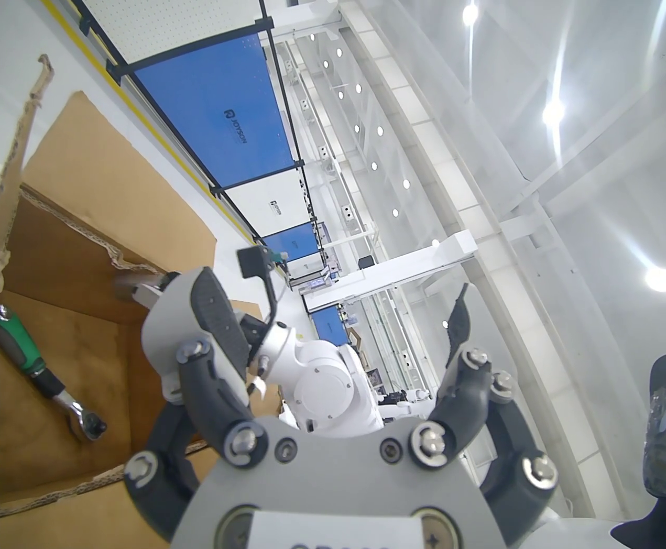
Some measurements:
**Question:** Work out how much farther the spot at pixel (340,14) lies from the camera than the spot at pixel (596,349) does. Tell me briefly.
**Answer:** Something like 2.0 m.

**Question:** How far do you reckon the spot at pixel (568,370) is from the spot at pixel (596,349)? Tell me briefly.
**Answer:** Looks like 0.8 m.

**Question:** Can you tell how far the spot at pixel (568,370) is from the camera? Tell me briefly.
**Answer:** 4.9 m from the camera.

